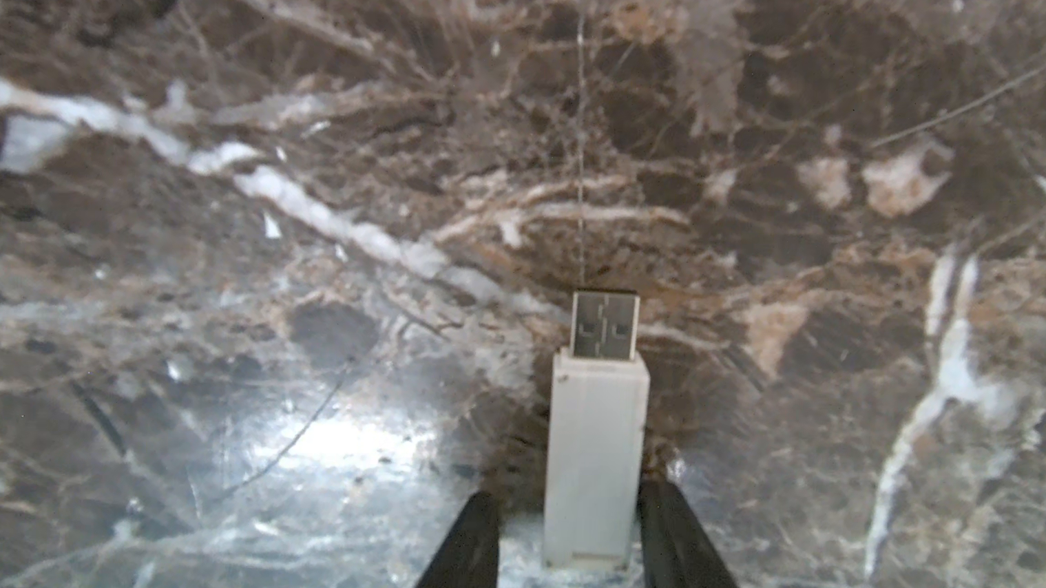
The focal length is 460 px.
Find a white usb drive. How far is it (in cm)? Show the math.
Location: (600, 374)
Opposite edges: (588, 568), (606, 292)
Span in pixels = sqrt((606 - 588)^2 + (568 - 292)^2) = 277 px
Physical span ≈ 5.2 cm
Distance = focal length * physical span / span in pixels = 460 * 5.2 / 277 = 8.6 cm
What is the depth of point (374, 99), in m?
0.081
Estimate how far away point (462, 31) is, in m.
0.079
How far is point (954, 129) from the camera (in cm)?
8.6
